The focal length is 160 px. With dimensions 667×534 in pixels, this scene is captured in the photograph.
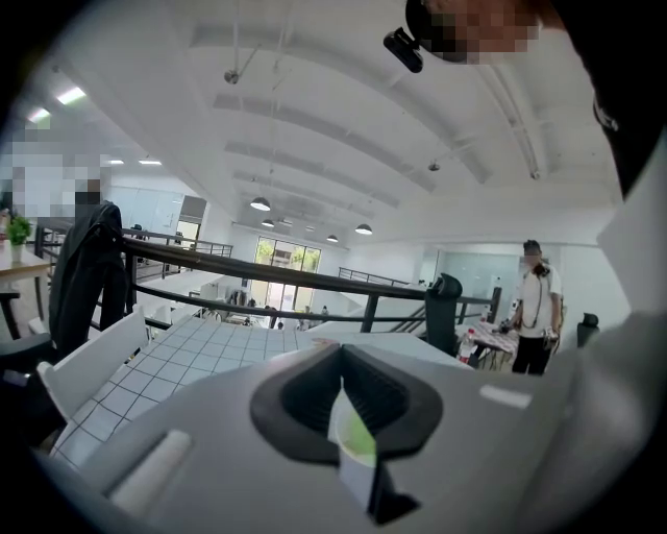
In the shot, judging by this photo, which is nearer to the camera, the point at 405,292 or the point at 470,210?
the point at 405,292

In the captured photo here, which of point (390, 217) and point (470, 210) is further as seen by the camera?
point (390, 217)

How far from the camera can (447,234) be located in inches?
131.90

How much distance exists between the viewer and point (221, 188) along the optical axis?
3.650 meters

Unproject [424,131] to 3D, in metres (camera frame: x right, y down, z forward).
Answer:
(1.521, -2.337, 2.000)

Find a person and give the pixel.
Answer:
[534,313]

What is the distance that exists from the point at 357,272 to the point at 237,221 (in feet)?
15.642

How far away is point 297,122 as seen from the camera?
7.418 ft

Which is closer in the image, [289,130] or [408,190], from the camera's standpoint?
[289,130]

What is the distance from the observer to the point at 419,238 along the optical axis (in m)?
3.981

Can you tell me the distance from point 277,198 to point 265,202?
192.2 cm

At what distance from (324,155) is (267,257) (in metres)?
3.785

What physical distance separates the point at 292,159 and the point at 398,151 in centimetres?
252.5

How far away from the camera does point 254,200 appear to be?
3174 millimetres

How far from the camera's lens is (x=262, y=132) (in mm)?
2564

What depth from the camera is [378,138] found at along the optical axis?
249.4 cm

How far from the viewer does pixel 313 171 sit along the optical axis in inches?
144.54

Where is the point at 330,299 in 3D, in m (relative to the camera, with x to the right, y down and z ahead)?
(-0.218, 1.302, 6.168)
